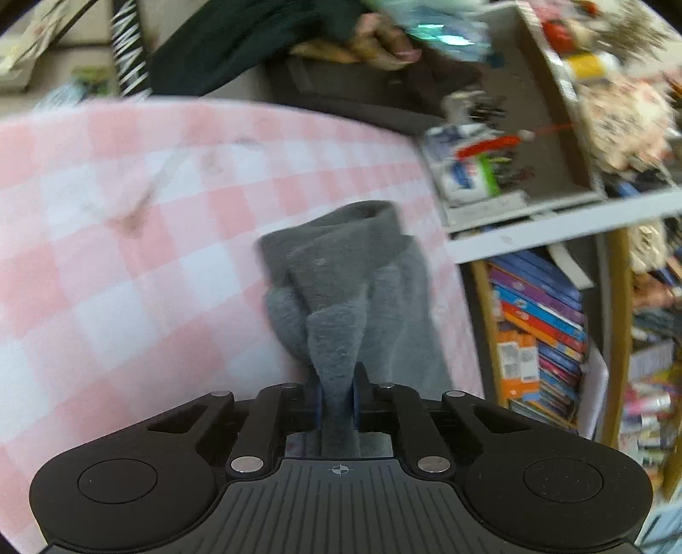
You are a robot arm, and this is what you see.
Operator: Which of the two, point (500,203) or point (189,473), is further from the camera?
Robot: point (500,203)
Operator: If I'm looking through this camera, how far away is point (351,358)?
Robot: 13.1 cm
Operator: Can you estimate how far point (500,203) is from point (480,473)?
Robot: 55.7 cm
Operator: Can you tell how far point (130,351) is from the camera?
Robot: 9.8 cm
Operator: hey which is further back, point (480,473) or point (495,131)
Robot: point (495,131)
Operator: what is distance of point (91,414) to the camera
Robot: 7.9 cm
